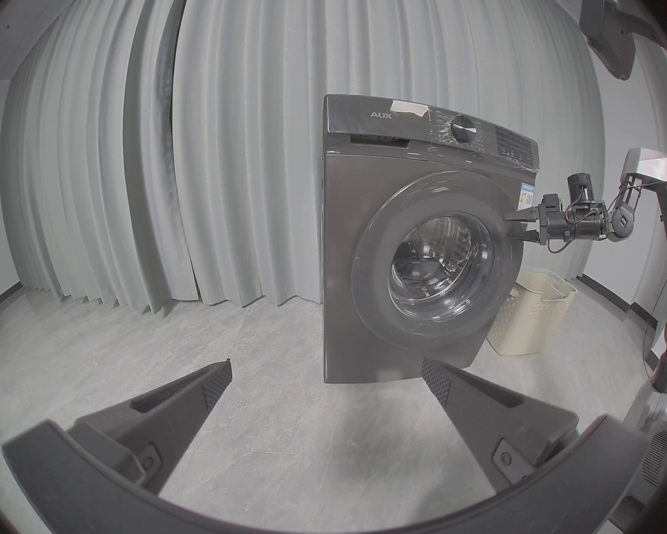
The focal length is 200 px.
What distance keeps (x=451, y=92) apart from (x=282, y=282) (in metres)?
1.33

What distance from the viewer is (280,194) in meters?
0.87

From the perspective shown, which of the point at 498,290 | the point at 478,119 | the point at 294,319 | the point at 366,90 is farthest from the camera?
the point at 294,319

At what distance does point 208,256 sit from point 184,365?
54.9 cm

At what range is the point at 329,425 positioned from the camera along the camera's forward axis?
528mm

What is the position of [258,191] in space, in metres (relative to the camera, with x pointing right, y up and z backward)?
(-0.332, 0.335, -0.831)

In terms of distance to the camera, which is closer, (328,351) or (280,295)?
(328,351)

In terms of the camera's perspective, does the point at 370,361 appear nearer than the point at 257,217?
Yes

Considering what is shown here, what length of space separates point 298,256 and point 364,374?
0.62 meters

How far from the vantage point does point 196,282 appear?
3.273 ft

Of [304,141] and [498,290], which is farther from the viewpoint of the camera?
[304,141]

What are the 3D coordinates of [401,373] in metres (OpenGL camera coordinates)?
(0.242, -0.377, -0.651)

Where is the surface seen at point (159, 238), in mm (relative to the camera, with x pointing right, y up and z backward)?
(-905, 144, -831)

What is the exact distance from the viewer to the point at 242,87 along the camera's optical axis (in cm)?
64.9

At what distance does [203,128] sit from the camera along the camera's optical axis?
2.254 ft

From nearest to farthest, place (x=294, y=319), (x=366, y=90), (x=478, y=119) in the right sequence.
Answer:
(x=478, y=119) < (x=366, y=90) < (x=294, y=319)

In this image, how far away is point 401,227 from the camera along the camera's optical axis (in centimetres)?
42.1

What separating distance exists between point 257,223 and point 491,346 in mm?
1264

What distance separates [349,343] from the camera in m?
0.57

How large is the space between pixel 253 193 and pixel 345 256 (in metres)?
0.64

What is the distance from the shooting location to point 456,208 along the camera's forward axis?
0.42m

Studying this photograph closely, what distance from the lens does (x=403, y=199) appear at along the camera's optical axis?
402 mm

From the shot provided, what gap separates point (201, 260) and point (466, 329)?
1196 millimetres
